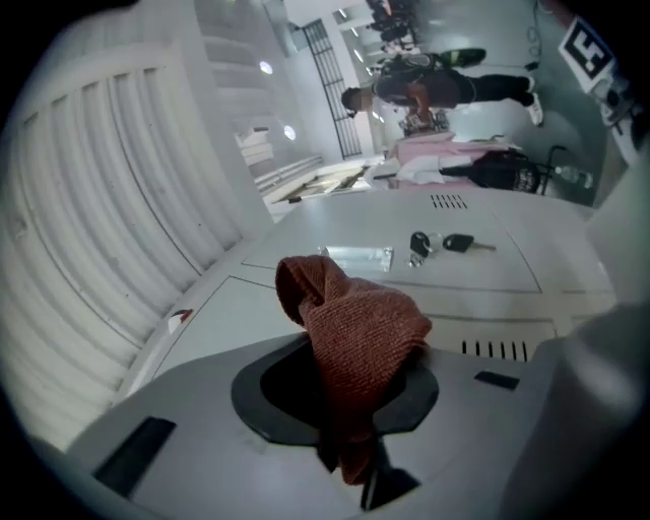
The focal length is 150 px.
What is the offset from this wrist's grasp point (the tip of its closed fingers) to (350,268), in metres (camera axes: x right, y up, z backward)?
(0.019, 0.042, -0.064)

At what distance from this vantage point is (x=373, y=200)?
0.308 meters

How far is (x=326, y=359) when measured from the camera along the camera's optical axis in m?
0.070

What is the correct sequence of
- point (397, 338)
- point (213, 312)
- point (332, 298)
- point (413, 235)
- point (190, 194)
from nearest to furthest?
point (397, 338) < point (332, 298) < point (413, 235) < point (213, 312) < point (190, 194)

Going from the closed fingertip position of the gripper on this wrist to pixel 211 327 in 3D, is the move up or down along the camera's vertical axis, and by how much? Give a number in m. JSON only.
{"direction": "down", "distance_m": 0.036}

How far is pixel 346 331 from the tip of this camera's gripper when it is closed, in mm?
44

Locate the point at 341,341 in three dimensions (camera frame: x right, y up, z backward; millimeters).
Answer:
(7, -40, -69)

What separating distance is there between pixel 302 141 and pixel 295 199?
13.598ft

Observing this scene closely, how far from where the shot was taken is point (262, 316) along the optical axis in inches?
6.10

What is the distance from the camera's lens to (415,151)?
885mm

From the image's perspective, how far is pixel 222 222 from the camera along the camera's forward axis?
3.752ft

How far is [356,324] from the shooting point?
2.77 inches

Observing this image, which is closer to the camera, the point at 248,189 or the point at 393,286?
the point at 393,286

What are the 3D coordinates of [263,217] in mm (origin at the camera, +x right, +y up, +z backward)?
(-530, 339, -1205)

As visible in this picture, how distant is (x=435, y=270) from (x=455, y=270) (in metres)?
0.021

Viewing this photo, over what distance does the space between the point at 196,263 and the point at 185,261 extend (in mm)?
87

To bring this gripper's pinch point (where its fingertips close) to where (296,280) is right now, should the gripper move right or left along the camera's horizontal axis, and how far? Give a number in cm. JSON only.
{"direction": "left", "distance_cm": 2.8}

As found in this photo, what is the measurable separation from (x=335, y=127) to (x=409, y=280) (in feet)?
20.158

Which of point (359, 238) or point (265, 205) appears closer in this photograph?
point (359, 238)

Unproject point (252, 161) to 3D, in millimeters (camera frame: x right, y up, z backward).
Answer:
(-1909, 2468, -3319)

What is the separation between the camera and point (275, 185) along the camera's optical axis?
3925 mm

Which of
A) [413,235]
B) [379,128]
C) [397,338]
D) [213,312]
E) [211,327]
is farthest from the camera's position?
[379,128]

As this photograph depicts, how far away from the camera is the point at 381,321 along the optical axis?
70mm

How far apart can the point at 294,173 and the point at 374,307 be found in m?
5.189

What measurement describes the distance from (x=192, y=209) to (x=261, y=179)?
3.148 metres

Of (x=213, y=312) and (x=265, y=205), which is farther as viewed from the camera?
(x=265, y=205)

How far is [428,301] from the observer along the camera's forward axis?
0.116 metres
